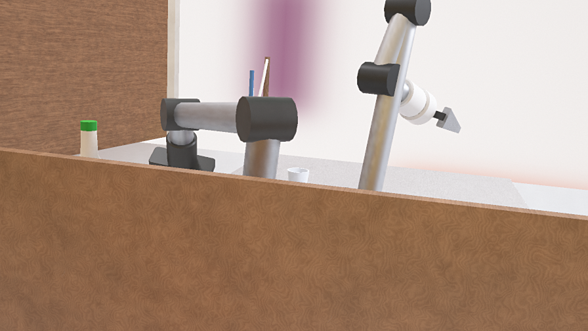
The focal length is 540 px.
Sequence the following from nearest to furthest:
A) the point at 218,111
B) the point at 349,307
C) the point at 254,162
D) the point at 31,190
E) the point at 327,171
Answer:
the point at 349,307
the point at 31,190
the point at 254,162
the point at 218,111
the point at 327,171

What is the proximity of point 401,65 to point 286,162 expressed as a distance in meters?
1.26

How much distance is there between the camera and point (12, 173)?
786 millimetres

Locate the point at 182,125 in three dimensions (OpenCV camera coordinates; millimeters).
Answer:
(-242, -88, 1182)

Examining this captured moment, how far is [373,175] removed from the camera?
1.01 m

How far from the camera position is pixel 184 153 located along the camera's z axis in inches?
50.49

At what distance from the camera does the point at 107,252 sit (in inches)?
30.43

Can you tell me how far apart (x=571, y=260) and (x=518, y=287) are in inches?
2.64

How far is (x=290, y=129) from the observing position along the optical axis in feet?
2.84

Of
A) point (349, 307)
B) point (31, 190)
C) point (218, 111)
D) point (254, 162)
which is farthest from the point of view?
point (218, 111)

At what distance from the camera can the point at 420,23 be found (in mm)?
1001

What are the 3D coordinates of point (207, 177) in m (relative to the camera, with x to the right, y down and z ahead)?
(-0.114, 0.016, 0.713)

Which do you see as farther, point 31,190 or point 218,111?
point 218,111

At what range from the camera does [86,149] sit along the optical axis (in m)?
1.03

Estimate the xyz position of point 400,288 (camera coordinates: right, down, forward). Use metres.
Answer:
(0.133, 0.154, 0.679)

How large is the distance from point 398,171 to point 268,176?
1.36 meters

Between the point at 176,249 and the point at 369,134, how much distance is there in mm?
449

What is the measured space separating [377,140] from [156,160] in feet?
1.93

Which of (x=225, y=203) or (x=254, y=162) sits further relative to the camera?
(x=254, y=162)

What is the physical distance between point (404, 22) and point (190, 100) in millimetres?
511

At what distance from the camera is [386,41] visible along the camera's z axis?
1.00m

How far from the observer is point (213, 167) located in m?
1.36
